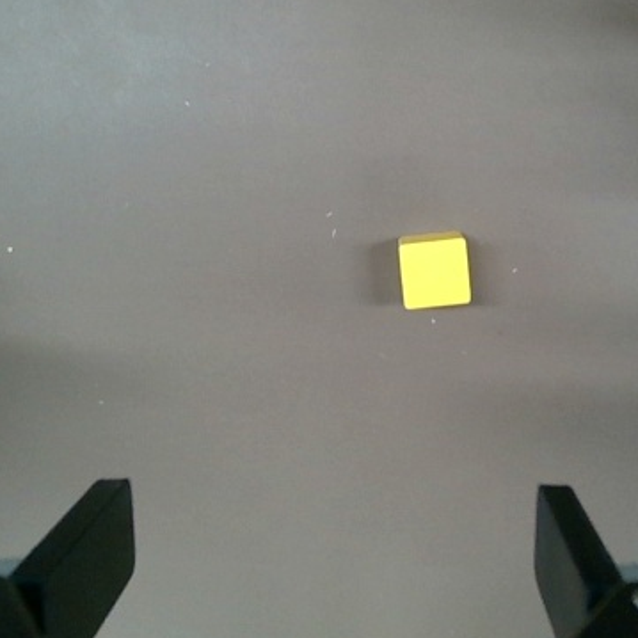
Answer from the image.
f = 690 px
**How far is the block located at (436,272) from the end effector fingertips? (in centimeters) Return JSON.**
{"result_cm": 34.9}

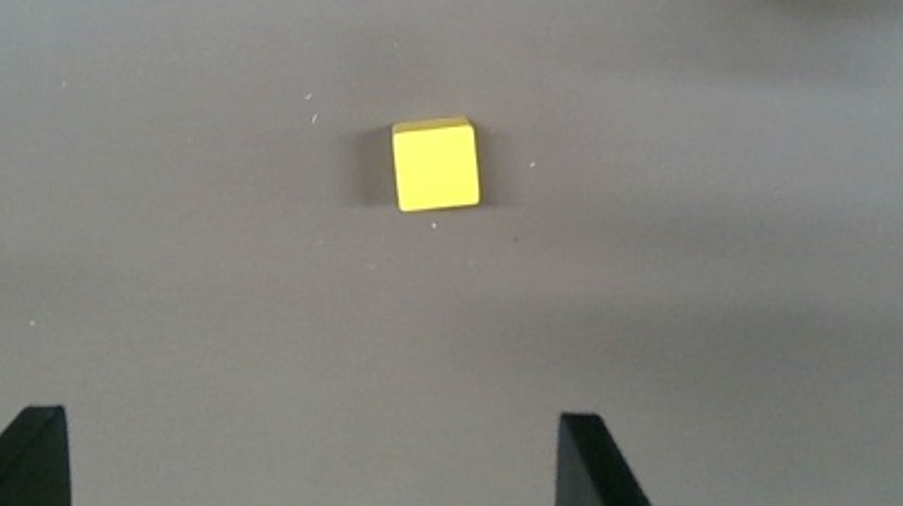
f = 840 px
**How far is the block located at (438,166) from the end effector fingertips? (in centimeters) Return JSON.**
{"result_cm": 35.0}

